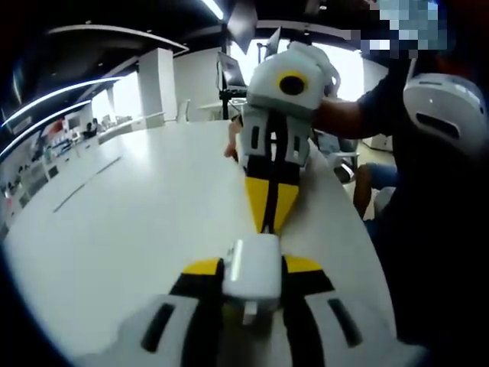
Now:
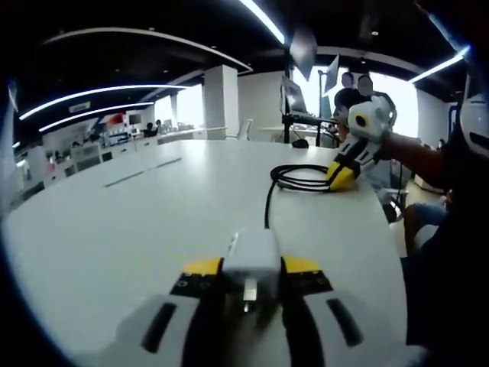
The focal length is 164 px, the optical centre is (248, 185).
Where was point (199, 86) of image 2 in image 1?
[134, 73]
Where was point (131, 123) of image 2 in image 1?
[70, 128]
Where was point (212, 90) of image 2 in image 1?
[147, 76]
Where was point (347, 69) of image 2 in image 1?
[288, 41]
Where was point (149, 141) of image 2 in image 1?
[90, 143]
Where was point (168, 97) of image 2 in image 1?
[104, 91]
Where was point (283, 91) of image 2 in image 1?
[219, 67]
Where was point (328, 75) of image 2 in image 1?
[267, 47]
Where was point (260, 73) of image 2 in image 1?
[196, 52]
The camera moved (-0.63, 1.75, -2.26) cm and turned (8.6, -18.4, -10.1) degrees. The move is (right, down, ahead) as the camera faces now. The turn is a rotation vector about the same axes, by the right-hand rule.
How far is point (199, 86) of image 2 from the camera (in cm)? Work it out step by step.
Match in image 1: (134, 73)
Lens distortion: too large to triangulate
Estimated depth ≈ 481.5 cm
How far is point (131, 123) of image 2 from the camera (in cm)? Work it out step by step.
Match in image 1: (70, 128)
Lens distortion: too large to triangulate
Estimated depth ≈ 365.0 cm
